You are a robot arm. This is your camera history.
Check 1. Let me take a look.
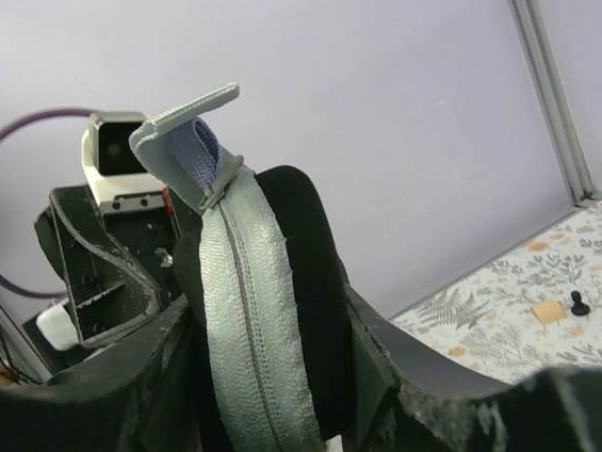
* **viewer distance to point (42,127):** 687 mm
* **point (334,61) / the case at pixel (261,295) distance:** 726 mm
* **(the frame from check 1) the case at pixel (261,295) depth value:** 105 mm
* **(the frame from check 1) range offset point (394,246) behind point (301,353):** 757 mm
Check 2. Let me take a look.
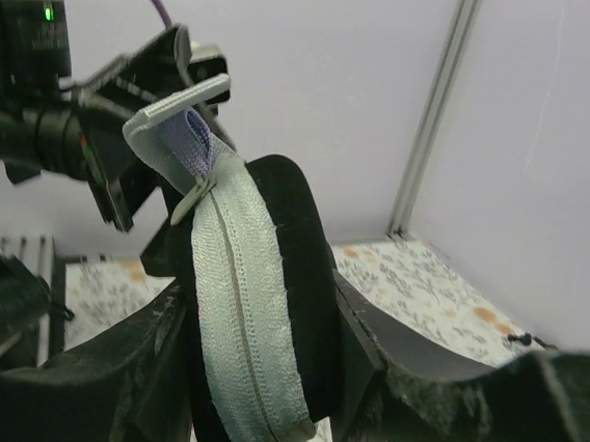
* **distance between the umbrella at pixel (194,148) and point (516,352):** 733 mm
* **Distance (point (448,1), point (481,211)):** 387 mm
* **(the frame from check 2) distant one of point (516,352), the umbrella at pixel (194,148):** point (516,352)
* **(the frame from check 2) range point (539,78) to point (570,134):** 108 mm
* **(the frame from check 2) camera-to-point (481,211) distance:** 855 mm
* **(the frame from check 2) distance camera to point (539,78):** 740 mm
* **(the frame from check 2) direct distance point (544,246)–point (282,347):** 759 mm
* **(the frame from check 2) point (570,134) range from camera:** 701 mm
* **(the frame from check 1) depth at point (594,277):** 661 mm
